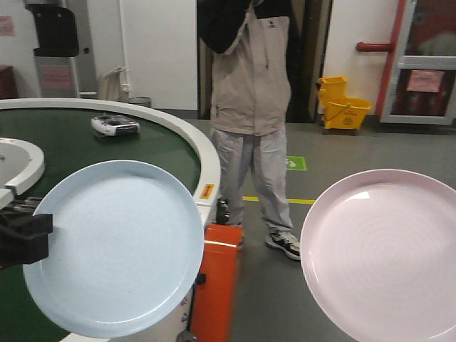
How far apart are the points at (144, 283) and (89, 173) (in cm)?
14.0
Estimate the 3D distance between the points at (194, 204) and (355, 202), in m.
0.19
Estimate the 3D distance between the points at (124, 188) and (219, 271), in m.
0.44
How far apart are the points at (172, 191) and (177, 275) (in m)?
0.10
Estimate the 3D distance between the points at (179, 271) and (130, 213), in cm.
8.7
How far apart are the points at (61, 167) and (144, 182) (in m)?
0.90
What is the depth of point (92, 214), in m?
0.40
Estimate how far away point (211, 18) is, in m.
1.45
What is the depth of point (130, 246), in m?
0.39
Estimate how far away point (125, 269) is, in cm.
37.9
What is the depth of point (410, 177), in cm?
38.7
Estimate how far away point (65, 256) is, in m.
0.38
